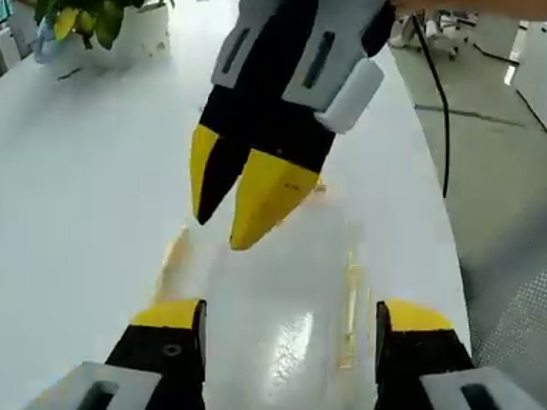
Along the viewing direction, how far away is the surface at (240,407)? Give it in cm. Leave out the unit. 17.7
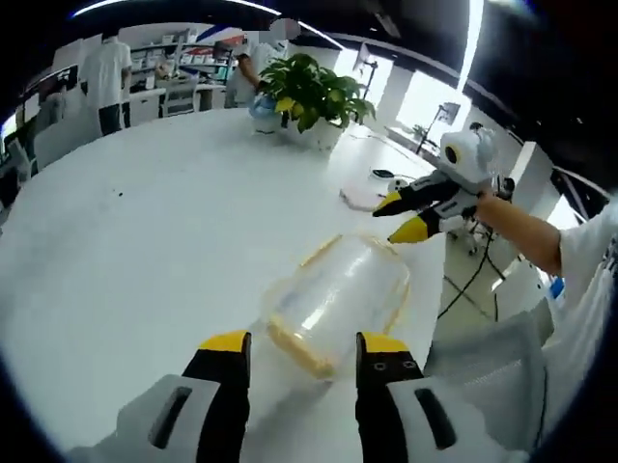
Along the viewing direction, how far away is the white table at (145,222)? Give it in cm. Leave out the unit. 25.5
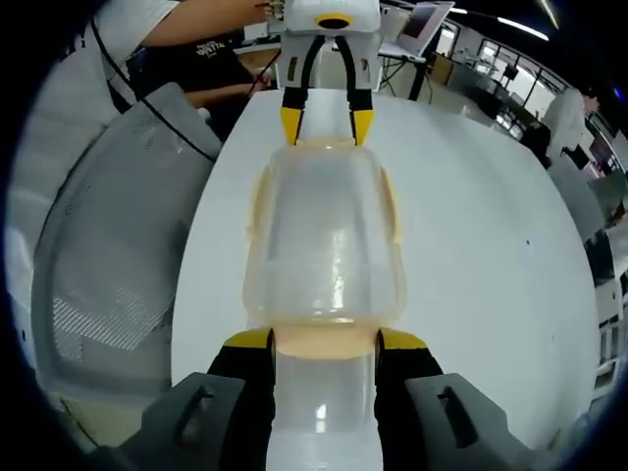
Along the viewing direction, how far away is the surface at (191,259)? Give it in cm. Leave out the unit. 22.2
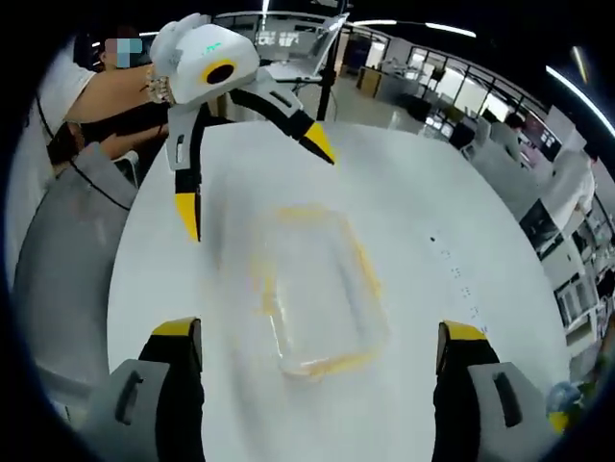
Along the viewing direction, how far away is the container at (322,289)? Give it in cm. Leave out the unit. 26.1
